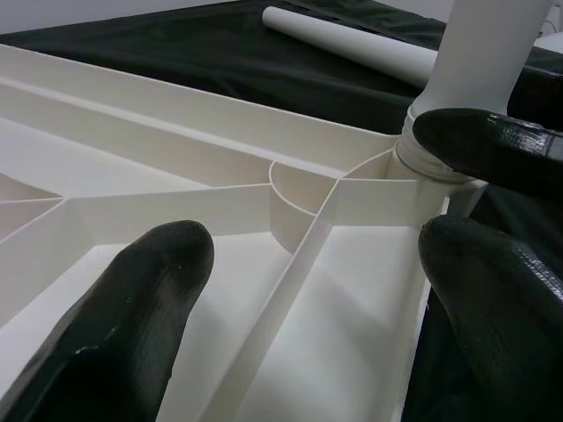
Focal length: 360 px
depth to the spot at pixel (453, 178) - 7.1 in
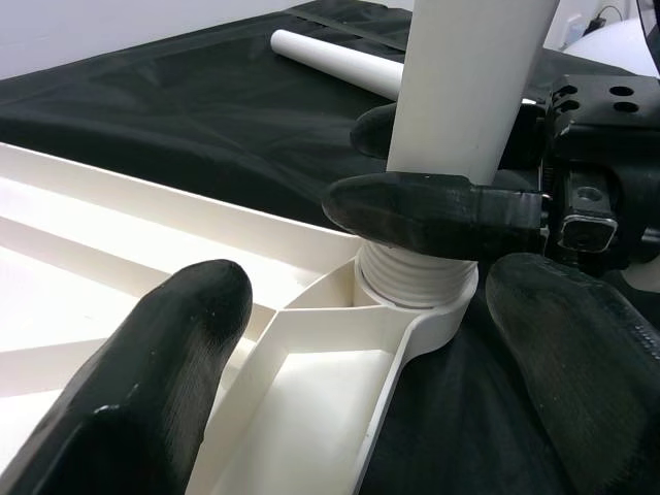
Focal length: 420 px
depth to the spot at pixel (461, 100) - 5.2 in
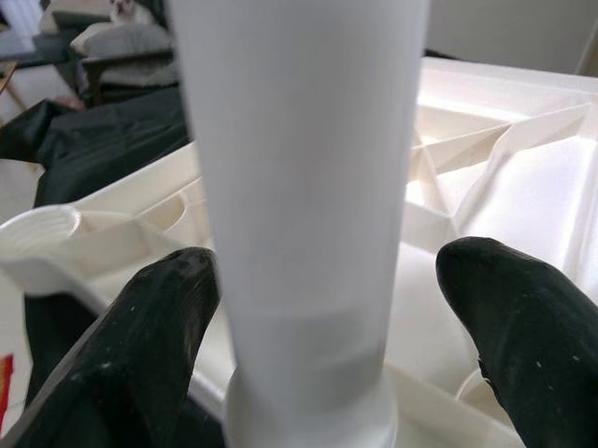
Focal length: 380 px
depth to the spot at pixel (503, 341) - 2.8 in
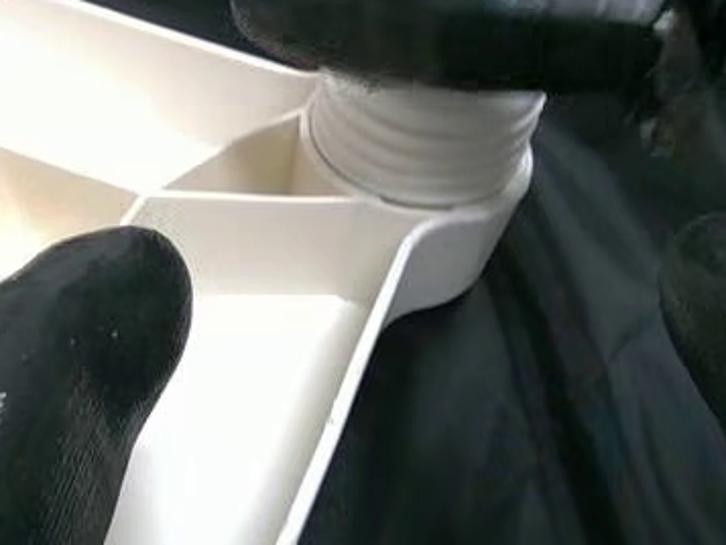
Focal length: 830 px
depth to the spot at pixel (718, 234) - 3.5 in
